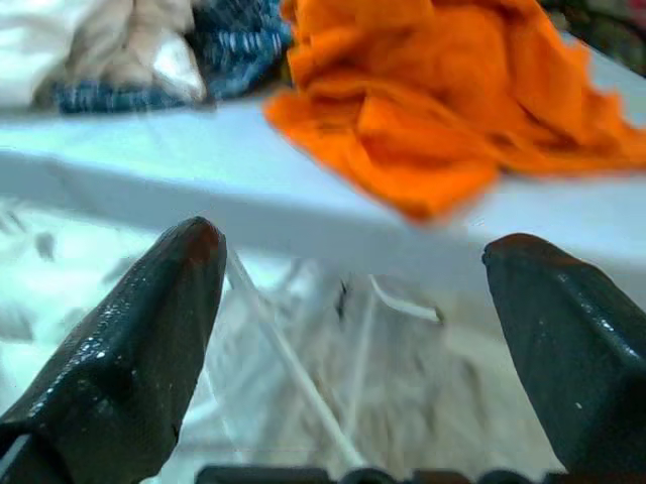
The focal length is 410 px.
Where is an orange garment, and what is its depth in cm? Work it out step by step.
Pixel: (445, 112)
Opposite edges: (264, 111), (621, 111)
Size in pixels = 621 − 264 = 357 px
Real size ≈ 21.9 cm
Distance from the camera = focal length × real size ÷ size in pixels = 410 × 21.9 ÷ 357 = 25.2 cm
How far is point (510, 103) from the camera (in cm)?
24.4
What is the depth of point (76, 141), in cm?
23.0
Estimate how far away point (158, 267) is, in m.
0.070
